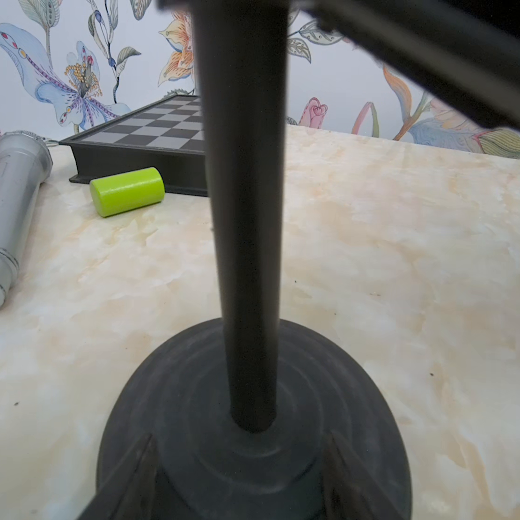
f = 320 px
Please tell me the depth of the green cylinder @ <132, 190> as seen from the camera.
27.0 cm
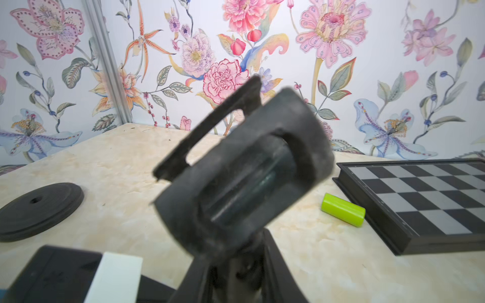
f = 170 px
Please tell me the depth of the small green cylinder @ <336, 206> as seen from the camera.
28.0 cm
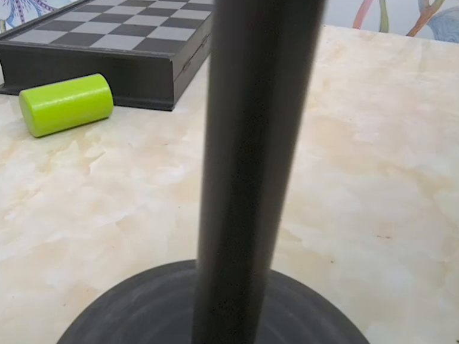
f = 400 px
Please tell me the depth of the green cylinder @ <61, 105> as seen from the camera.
26.7 cm
